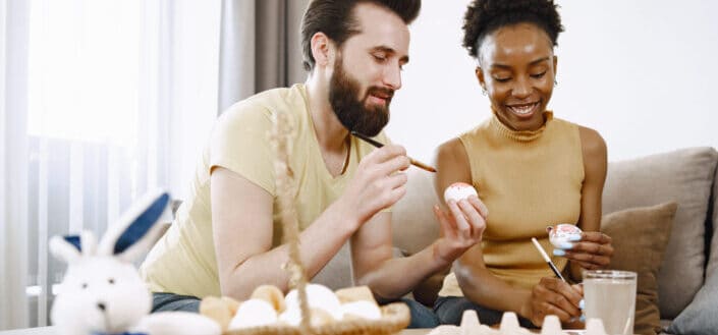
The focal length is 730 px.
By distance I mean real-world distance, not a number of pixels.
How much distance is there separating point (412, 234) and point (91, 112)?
1200 mm

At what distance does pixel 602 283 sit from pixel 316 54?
949mm

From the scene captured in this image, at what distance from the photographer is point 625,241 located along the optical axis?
2057 mm

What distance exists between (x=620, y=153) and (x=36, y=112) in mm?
1999

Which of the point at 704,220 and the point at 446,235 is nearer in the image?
the point at 446,235

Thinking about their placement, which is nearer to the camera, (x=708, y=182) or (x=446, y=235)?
(x=446, y=235)

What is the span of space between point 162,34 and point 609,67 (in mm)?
1703

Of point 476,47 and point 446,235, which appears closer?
point 446,235

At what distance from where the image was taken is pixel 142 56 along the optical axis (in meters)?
2.78

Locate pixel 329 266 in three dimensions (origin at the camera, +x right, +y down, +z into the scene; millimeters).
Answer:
(-89, 299, 2225)

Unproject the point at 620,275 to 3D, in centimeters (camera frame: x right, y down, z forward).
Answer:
(37, 15, 105)

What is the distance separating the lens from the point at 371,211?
1382mm

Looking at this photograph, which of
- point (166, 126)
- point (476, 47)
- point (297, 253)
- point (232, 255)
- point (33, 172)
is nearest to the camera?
point (297, 253)

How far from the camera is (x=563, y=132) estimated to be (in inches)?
79.0

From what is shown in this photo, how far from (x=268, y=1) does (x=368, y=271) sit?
193cm

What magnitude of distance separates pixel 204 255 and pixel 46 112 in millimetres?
1131

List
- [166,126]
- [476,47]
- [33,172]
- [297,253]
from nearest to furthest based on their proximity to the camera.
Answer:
[297,253]
[476,47]
[33,172]
[166,126]

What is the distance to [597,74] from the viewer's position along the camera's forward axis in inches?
105

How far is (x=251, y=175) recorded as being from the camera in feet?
4.80

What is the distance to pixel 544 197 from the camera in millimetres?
1929

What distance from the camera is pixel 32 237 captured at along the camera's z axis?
2.42 metres

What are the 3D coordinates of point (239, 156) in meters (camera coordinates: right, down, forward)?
(-0.24, -0.02, 1.49)

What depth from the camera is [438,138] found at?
3.09 m
